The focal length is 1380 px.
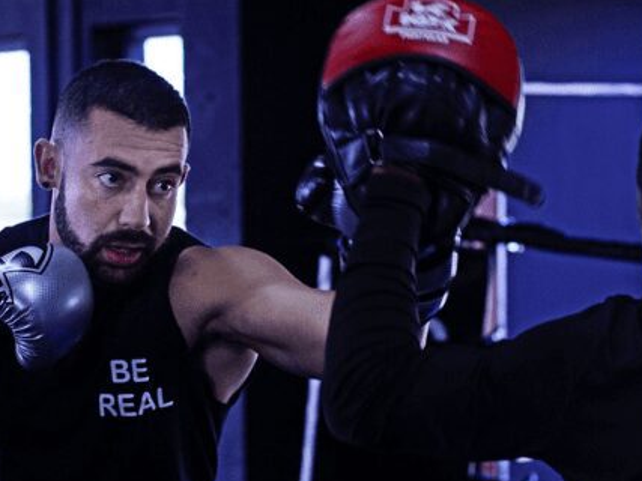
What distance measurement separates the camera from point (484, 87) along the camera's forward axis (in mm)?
1361

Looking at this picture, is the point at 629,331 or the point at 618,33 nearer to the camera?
the point at 629,331

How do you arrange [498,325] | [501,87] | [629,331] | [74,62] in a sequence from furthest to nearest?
[74,62] > [498,325] > [501,87] > [629,331]

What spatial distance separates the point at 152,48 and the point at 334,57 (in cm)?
363

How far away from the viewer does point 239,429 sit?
4.03 metres

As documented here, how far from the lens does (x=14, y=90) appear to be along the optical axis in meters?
5.66

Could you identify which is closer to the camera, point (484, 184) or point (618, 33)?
point (484, 184)

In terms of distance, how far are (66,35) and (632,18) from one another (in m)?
2.00

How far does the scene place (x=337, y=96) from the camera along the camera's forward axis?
1.40 m

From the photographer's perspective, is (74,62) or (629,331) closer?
(629,331)

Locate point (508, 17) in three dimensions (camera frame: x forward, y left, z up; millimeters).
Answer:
(4160, -555, 661)

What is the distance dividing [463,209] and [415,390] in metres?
0.27

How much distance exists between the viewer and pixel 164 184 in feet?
6.18

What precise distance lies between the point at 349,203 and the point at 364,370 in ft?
1.02

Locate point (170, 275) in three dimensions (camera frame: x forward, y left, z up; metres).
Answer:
(1.88, 0.20, -0.05)

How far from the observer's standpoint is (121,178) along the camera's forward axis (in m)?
1.86

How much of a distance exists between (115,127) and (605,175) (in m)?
2.90

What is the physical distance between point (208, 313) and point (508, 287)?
252 cm

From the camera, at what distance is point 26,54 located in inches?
220

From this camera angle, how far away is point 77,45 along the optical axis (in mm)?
4998

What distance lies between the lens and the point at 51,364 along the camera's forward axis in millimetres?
1668

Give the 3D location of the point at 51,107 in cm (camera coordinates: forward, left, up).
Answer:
(513, 100, 50)

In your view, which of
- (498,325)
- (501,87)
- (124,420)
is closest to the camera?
(501,87)
